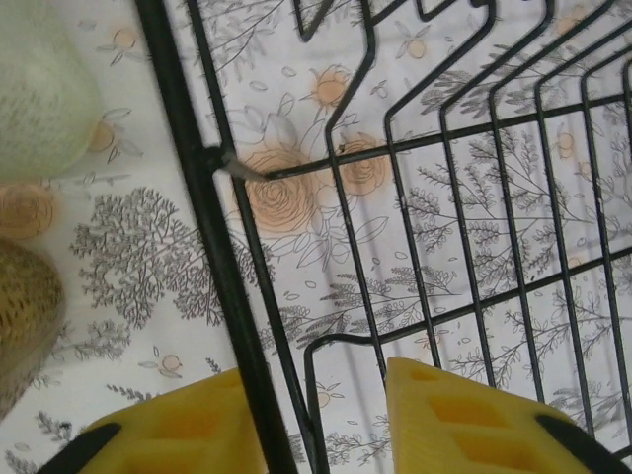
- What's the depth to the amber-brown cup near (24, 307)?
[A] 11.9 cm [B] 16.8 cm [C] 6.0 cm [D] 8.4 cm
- A
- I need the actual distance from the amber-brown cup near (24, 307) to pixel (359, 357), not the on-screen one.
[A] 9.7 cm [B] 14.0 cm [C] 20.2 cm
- B
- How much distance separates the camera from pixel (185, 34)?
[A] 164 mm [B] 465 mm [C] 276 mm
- A
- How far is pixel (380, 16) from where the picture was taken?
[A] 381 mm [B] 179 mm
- B
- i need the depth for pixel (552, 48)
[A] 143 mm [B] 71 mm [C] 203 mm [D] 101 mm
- C
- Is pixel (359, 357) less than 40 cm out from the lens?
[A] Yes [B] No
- A
